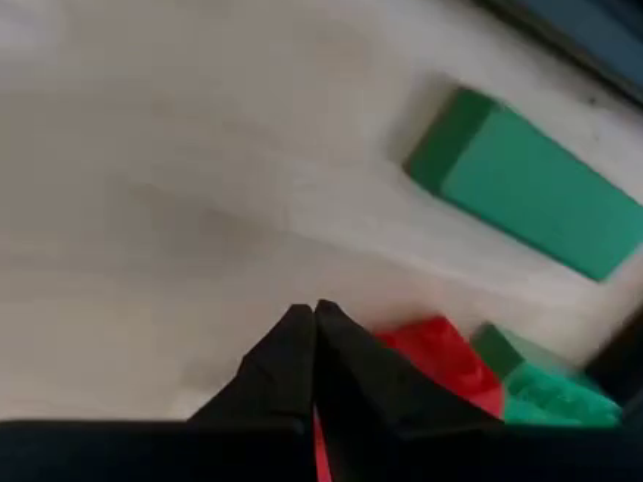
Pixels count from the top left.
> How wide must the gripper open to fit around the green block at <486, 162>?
2.3 cm
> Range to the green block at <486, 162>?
Roughly 10.7 cm from the viewpoint.
